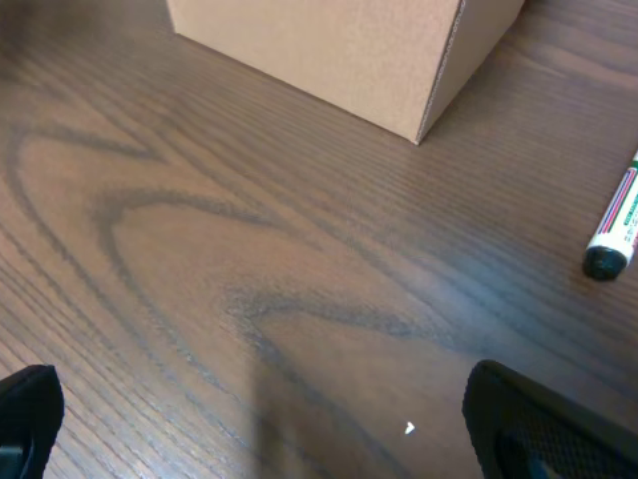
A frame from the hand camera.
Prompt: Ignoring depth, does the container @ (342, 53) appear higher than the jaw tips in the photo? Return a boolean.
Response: True.

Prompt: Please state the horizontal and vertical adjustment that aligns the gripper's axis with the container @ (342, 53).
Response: Right: 4.2cm and up: 6.5cm.

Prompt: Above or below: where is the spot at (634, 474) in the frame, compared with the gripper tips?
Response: Below.

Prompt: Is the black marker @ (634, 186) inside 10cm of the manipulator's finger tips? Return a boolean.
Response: False

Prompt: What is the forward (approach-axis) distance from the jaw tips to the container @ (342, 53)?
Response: 17.0cm.

